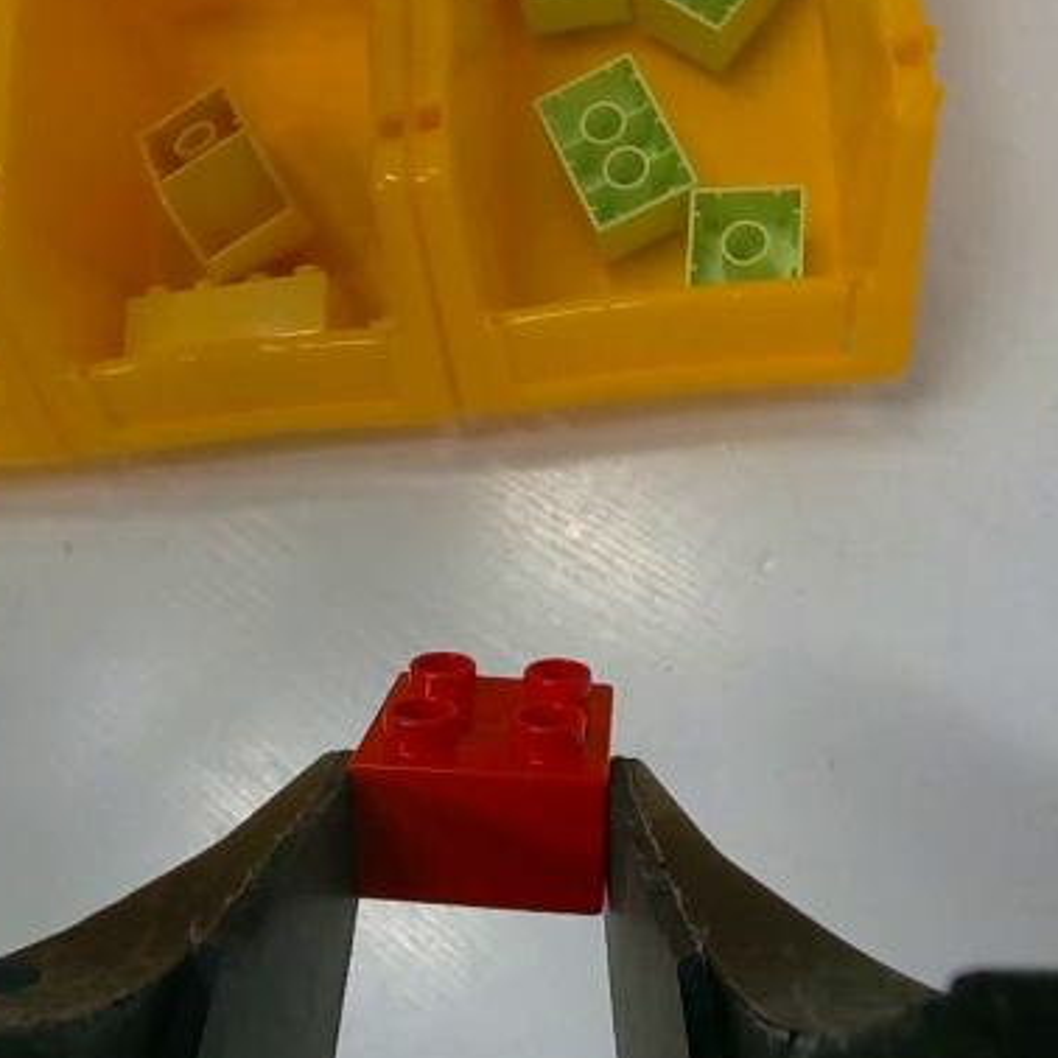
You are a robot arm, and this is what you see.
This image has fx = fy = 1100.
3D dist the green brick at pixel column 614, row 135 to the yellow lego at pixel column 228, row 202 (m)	0.11
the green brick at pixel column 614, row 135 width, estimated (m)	0.03
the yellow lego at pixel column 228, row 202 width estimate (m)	0.03
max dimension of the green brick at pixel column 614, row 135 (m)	0.05
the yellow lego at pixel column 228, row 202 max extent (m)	0.05
